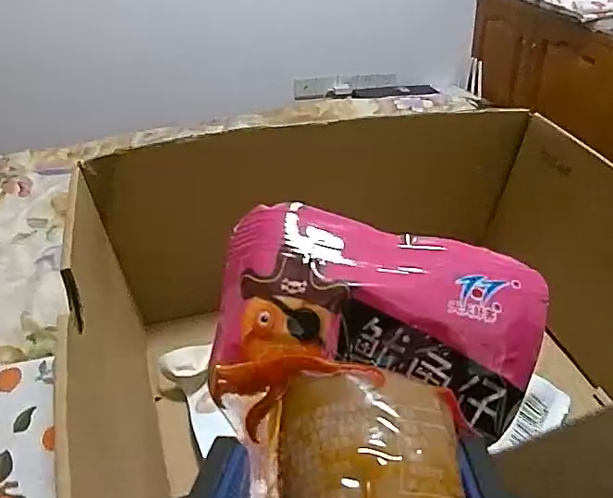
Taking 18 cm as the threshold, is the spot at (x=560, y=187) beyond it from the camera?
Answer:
yes
